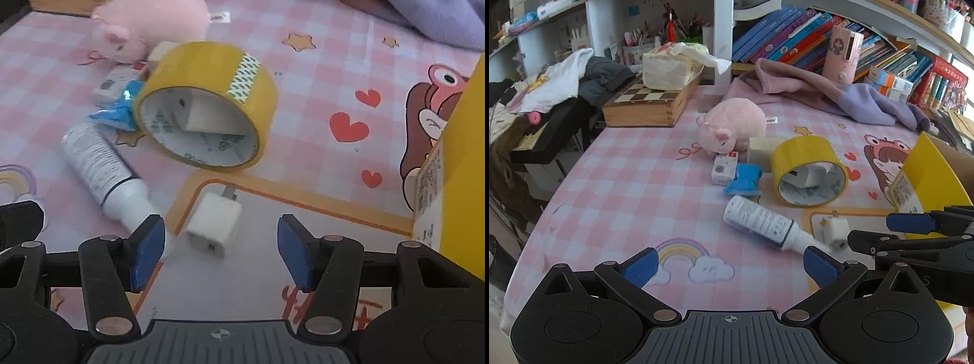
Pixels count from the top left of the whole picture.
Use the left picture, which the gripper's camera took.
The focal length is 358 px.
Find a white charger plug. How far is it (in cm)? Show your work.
Pixel: (214, 223)
Edge pixels: (194, 207), (237, 229)
Apparent size = √((237 − 194)² + (229 − 207)²) = 48 px
True size ≈ 2.9 cm
Depth = focal length × true size ÷ apparent size = 358 × 2.9 ÷ 48 = 21.6 cm
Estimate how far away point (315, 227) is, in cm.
22.6
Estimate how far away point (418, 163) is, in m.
0.256
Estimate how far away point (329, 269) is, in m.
0.076
